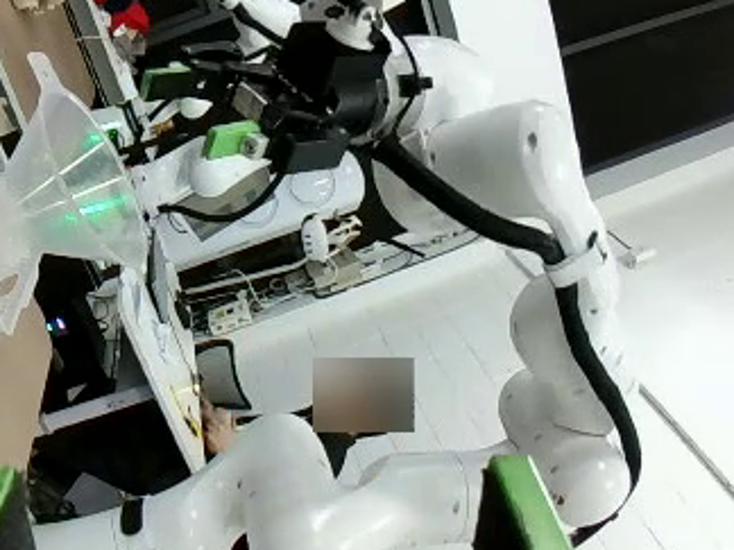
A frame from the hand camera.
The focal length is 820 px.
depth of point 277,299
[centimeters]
527.3cm
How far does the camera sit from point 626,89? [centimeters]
513.7cm
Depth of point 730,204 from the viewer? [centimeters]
481.6cm
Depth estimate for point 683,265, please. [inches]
176.1in
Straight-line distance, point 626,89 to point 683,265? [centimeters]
133.3cm
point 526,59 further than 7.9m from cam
No
